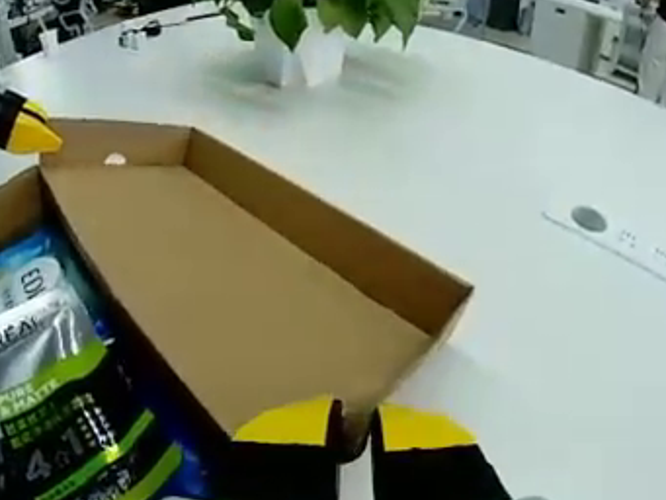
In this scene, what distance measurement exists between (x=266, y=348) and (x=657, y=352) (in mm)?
276

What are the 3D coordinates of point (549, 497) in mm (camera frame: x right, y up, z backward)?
(115, -138, -172)

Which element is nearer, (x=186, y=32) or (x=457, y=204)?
(x=457, y=204)

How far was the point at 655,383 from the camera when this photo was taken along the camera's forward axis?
0.211 m

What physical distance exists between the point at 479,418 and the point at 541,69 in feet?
2.508

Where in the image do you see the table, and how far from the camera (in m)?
[665, 405], 0.198 m

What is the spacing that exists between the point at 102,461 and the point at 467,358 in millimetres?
212

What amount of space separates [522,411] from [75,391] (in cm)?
24.2

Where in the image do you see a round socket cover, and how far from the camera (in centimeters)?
[586, 221], 34.4 centimeters

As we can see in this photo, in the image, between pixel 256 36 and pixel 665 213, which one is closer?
pixel 665 213

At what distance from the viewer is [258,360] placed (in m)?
0.177

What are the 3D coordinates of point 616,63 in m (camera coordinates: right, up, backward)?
(1.914, 1.238, -2.093)

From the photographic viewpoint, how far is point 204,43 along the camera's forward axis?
84.2cm

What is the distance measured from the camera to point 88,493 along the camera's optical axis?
0.399 feet

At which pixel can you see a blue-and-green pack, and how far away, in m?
(49, 405), 0.152 m

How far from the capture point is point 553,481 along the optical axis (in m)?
0.178

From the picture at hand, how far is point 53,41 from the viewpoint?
1021 millimetres

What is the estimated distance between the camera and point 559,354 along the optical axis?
0.793 feet

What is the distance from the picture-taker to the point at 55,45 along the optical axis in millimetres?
1032

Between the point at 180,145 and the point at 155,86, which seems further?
the point at 155,86
